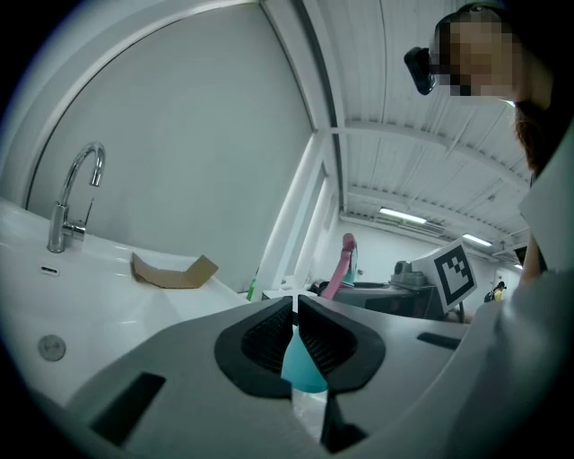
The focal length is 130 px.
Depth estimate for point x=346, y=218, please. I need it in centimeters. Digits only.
409.2

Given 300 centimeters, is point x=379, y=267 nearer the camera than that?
no

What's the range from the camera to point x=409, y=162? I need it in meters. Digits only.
1.714

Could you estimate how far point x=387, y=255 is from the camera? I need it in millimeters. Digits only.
3582

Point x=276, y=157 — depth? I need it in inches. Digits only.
43.7

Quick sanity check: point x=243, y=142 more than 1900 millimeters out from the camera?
no

